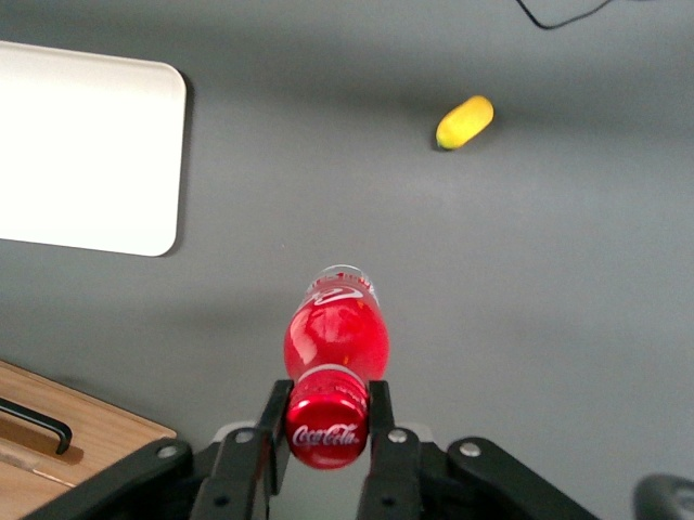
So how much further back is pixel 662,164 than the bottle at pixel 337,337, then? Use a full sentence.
The depth of pixel 662,164 exceeds that of the bottle at pixel 337,337 by 18 inches.
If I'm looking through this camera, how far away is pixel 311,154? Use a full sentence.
By my estimate, pixel 311,154 is 24 inches from the camera.
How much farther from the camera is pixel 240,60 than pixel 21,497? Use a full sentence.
Measured from the camera, pixel 240,60 sits behind pixel 21,497 by 5 inches.
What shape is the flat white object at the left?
Rectangular with rounded corners
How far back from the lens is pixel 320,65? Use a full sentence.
The distance from the camera to pixel 320,65 is 23 inches.
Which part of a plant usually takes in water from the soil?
The roots
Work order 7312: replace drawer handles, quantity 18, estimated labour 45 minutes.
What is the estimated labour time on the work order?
The estimated labour time is 45 minutes.
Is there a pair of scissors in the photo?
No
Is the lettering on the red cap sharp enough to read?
Yes, it is readable
